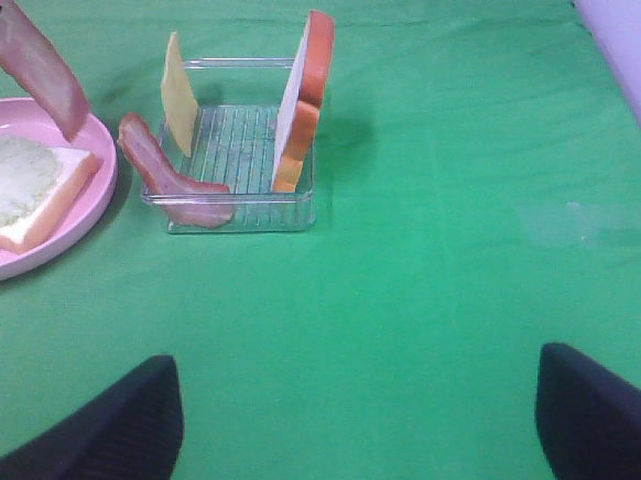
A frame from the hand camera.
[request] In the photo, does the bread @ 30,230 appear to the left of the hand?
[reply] Yes
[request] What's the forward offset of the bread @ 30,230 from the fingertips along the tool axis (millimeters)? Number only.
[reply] 309
